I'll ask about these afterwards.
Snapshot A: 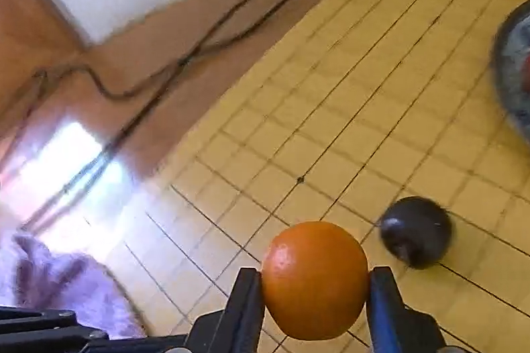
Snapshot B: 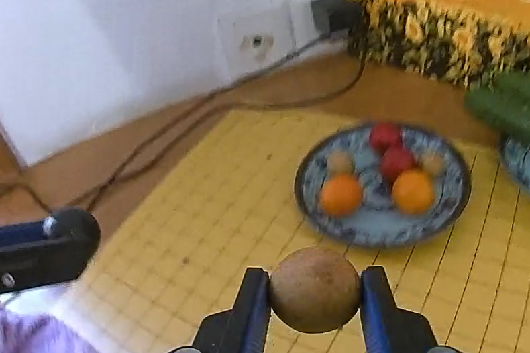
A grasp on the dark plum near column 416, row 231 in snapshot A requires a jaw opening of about 3 cm.
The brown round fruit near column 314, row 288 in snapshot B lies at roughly 11 cm from the camera.
